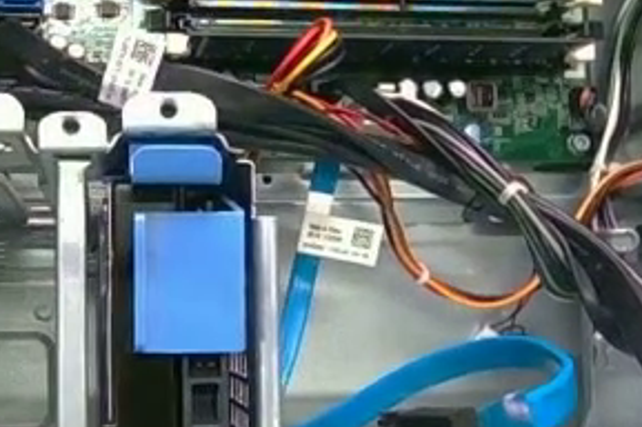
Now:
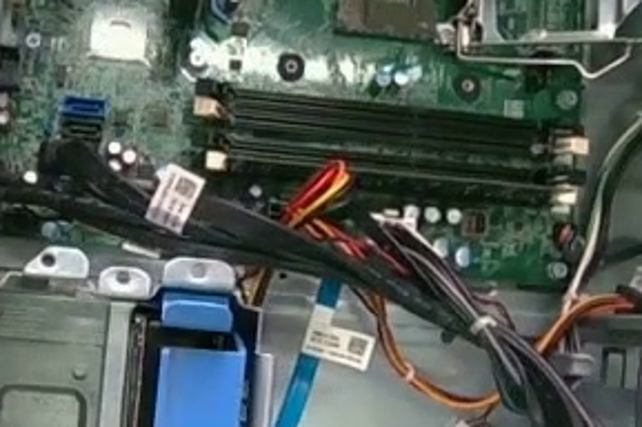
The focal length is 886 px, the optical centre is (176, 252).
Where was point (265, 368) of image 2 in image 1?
[266, 233]
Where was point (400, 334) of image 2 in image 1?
[409, 232]
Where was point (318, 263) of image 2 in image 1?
[311, 137]
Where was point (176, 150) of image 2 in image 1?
hidden
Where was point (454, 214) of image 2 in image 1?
[457, 87]
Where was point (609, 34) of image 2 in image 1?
out of view
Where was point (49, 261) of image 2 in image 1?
out of view
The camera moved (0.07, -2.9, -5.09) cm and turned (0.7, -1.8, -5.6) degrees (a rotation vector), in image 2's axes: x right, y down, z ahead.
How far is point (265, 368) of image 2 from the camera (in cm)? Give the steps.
Same point in image 1: (266, 233)
Lens distortion: small
With the camera's turn undone = (266, 233) rotated by (-0.7, 1.8, 5.6) degrees = (295, 254)
Disparity in y = 254 - 368 = -114 px
Pixels from centre = 254 - 252 = 2 px
Depth = (focal length * move down - pixels from centre * move ahead) / disparity = (886 * (-2.9) - 2 * (-5.09)) / (-114) = (-2569.4 - (-10.18)) / (-114) = -2559.22 / (-114) = 22.4 cm
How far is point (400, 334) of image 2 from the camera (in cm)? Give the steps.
Same point in image 1: (409, 232)
Lens distortion: small
With the camera's turn undone = (409, 232) rotated by (-0.7, 1.8, 5.6) degrees = (439, 267)
Disparity in y = 267 - 334 = -67 px
Pixels from centre = 267 - 252 = 15 px
Depth = (focal length * move down - pixels from centre * move ahead) / disparity = (886 * (-2.9) - 15 * (-5.09)) / (-67) = (-2569.4 - (-76.35)) / (-67) = -2493.05 / (-67) = 37.2 cm
